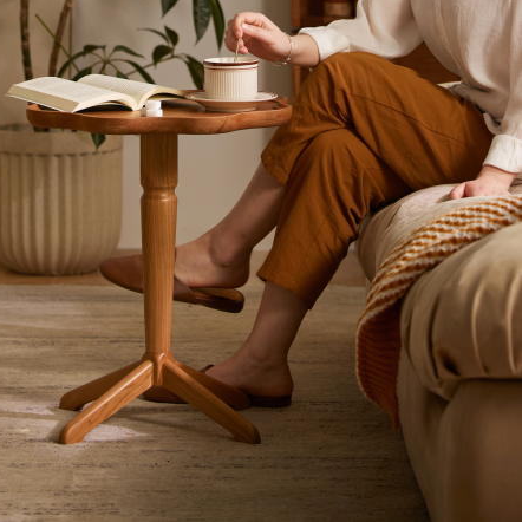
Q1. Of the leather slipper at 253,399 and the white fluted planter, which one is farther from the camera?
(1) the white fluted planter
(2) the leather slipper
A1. 1

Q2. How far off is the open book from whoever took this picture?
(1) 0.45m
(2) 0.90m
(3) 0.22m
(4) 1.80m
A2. 4

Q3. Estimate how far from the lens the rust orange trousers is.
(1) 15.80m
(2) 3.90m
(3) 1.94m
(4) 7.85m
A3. 3

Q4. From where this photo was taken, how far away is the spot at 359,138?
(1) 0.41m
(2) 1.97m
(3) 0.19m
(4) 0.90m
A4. 2

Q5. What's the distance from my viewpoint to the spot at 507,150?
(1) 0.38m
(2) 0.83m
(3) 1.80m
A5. 3

